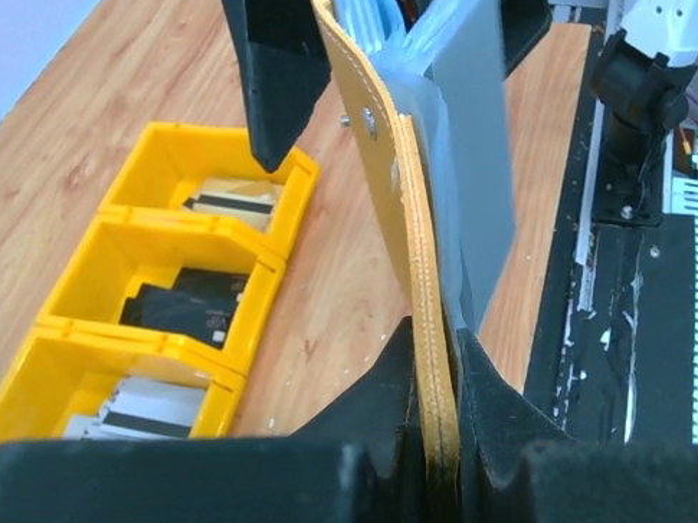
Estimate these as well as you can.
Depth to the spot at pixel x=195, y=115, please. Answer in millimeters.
800 millimeters
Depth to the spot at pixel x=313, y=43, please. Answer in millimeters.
268 millimeters
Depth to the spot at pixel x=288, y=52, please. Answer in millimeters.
257 millimeters
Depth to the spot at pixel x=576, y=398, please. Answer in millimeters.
519 millimeters
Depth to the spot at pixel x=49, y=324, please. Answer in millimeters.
570 millimeters
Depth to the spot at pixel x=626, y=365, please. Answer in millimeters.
523 millimeters
